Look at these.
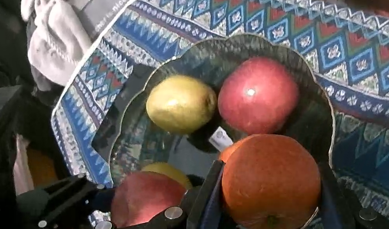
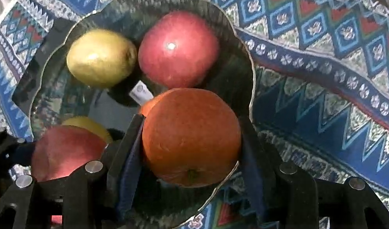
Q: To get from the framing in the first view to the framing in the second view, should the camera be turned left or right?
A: right
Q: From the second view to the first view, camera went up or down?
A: up
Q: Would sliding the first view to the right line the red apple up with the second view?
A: no
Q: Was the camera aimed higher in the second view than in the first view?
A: no
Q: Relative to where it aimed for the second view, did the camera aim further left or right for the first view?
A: left
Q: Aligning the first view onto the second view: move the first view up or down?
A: up
